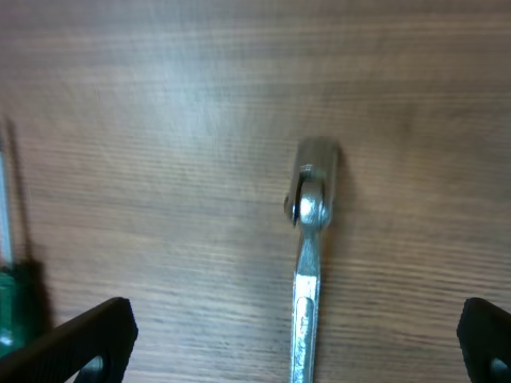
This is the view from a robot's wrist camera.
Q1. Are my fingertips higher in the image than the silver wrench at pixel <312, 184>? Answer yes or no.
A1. no

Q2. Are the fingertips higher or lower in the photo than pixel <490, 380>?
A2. higher

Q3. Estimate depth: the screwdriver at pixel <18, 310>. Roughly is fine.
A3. 6 inches

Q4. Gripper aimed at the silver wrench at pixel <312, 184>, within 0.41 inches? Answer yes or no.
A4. no

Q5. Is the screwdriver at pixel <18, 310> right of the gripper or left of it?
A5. left

